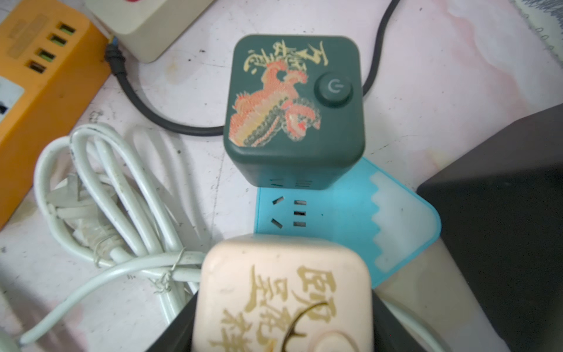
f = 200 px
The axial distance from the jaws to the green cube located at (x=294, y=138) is 1.1 centimetres.
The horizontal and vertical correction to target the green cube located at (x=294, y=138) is 0.5 centimetres to the right and 6.5 centimetres up.
